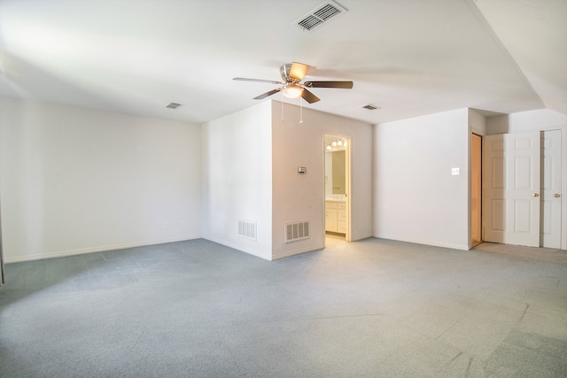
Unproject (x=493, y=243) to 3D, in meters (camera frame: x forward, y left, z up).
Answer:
(5.71, -4.18, -1.09)

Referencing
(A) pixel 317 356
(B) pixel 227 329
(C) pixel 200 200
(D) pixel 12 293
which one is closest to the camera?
(A) pixel 317 356

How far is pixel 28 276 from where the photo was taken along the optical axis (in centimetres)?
385

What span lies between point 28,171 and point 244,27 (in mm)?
4524

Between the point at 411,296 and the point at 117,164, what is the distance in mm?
5400

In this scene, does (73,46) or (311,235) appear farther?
(311,235)

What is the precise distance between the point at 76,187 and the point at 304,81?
438cm

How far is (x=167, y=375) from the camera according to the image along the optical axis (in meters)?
1.86

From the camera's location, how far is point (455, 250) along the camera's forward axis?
518cm

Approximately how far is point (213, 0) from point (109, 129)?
4.31 meters

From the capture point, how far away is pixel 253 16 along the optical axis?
90.7 inches

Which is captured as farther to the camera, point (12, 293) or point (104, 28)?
point (12, 293)

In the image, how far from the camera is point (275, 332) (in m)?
2.39

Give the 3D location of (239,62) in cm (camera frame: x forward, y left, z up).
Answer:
(316, 48, 139)

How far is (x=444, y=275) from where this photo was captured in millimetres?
3834

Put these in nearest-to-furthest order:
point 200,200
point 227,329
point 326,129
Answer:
1. point 227,329
2. point 326,129
3. point 200,200

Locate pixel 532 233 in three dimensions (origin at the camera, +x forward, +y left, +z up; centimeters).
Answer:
(537, -466, -83)

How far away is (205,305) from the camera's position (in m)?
2.93

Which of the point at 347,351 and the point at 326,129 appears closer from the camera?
the point at 347,351

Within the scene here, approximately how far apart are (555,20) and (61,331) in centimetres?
451

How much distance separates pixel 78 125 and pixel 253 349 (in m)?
5.07

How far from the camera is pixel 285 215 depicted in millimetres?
4848

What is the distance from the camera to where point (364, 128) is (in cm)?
640
